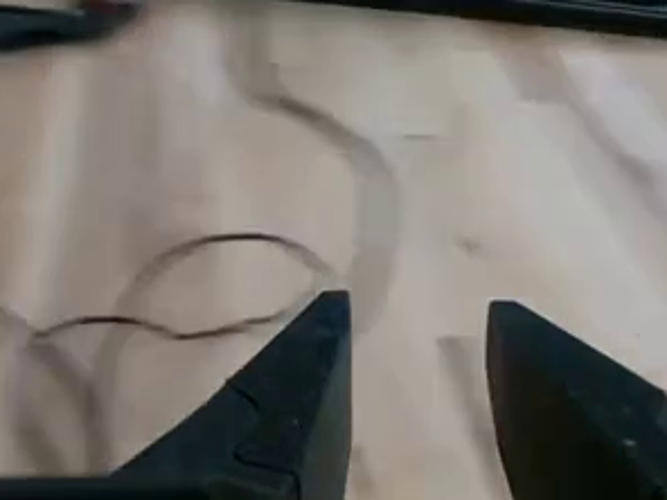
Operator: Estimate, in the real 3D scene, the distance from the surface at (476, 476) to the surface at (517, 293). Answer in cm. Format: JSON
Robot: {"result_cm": 10.6}
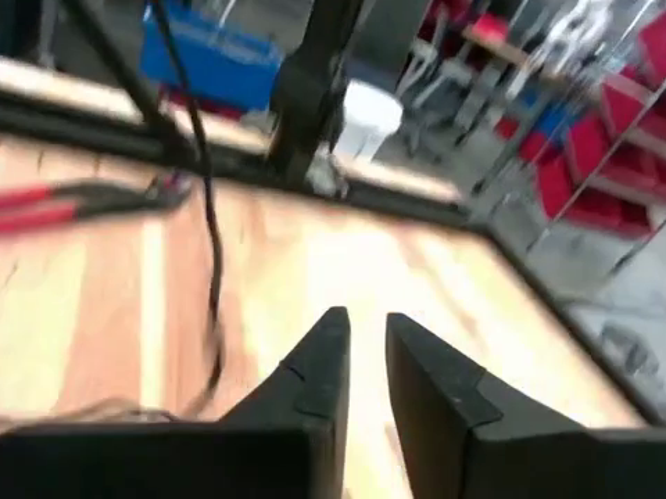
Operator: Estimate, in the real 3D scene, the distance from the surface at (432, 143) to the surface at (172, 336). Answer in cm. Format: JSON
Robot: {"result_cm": 386.8}
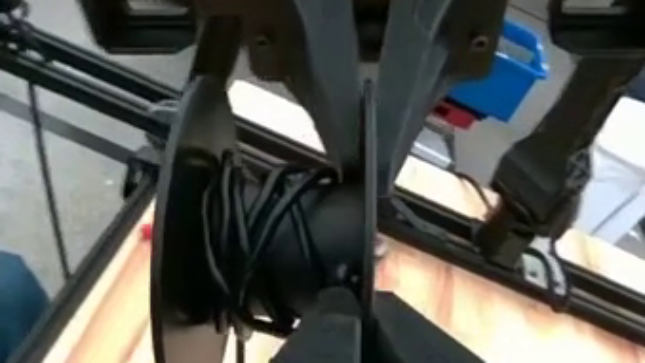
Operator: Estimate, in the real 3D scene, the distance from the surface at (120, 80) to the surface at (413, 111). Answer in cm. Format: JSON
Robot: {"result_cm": 60.3}
